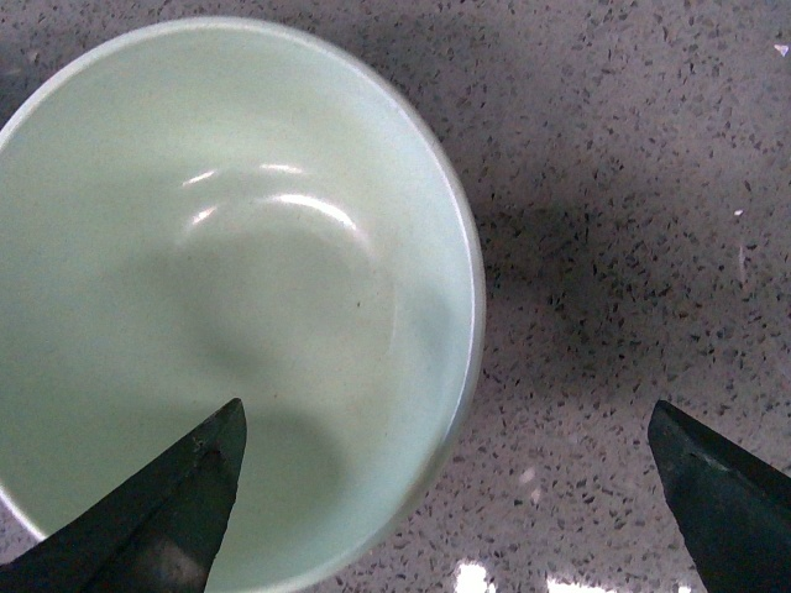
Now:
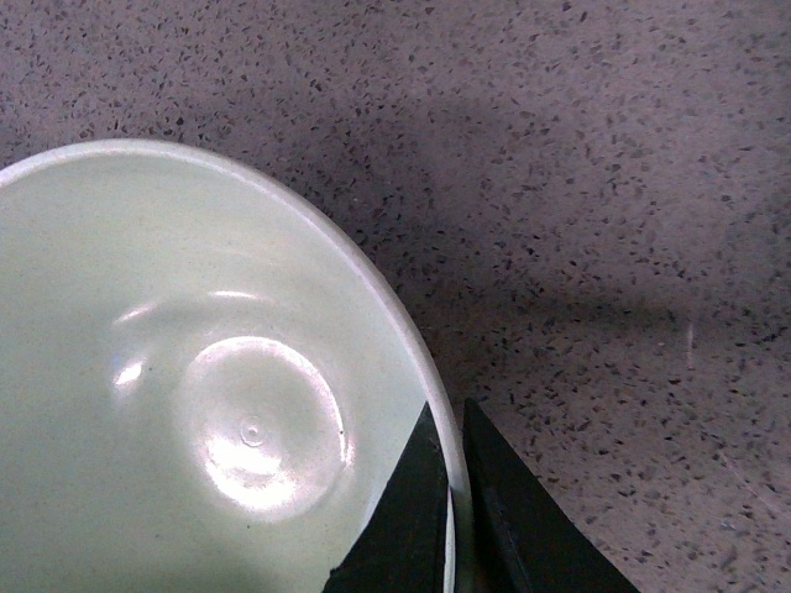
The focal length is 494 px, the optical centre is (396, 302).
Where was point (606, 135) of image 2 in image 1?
[685, 17]
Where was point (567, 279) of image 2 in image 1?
[648, 156]
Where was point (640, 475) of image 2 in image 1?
[719, 334]
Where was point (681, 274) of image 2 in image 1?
[758, 146]
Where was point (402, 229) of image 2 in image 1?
[488, 115]
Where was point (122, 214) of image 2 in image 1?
[257, 70]
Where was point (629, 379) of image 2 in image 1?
[708, 247]
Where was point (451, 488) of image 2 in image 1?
on the gripper
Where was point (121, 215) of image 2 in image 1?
[256, 72]
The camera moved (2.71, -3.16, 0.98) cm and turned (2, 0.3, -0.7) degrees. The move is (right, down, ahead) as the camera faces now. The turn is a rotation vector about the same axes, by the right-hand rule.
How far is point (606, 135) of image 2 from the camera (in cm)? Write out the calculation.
In image 1: (685, 17)
Lens distortion: small
Without the rotation = (685, 17) rotated by (-2, -0.3, 0.7) degrees = (679, 44)
Shift in y = 44 - 135 = -91 px
Pixels from centre = 44 - 302 = -258 px
Depth = (focal length × move down - pixels from centre × move ahead) / shift = (494 × (-3.16) - (-258) × 0.98) / (-91) = (-1561.04 - (-252.84)) / (-91) = -1308.2 / (-91) = 14.4 cm
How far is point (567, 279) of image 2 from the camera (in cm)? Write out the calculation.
In image 1: (648, 156)
Lens distortion: small
Without the rotation = (648, 156) rotated by (-2, -0.3, 0.7) degrees = (644, 178)
Shift in y = 178 - 279 = -101 px
Pixels from centre = 178 - 302 = -124 px
Depth = (focal length × move down - pixels from centre × move ahead) / shift = (494 × (-3.16) - (-124) × 0.98) / (-101) = (-1561.04 - (-121.52)) / (-101) = -1439.52 / (-101) = 14.3 cm
